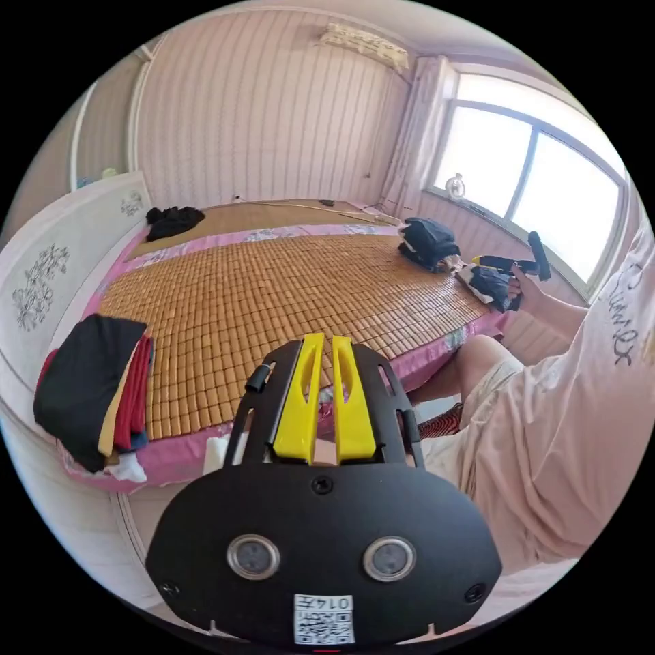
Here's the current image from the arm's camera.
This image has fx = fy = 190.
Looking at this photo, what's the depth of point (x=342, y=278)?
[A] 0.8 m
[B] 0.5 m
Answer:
[A]
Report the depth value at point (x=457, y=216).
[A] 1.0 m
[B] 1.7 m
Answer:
[B]
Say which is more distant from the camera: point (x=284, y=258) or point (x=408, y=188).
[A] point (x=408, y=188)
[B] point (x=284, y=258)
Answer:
[A]
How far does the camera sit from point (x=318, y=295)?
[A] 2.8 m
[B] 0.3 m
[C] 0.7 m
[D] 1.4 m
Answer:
[C]
